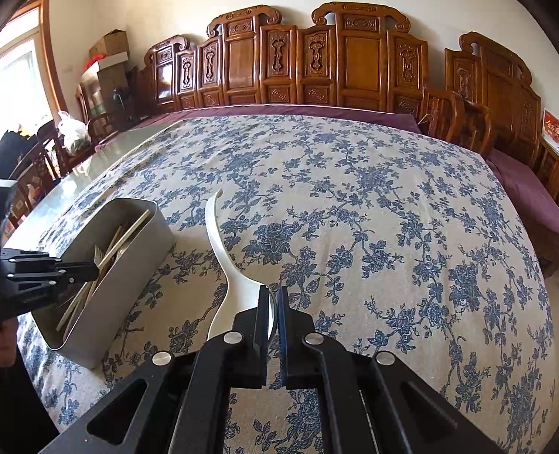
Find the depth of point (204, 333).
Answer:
Around 7 inches
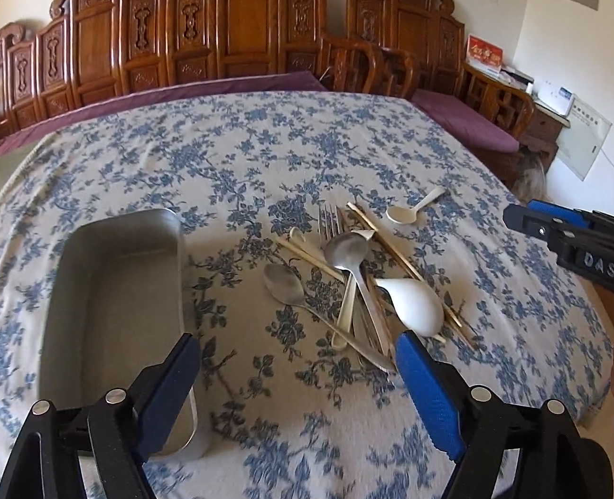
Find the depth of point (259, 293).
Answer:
Around 10 inches
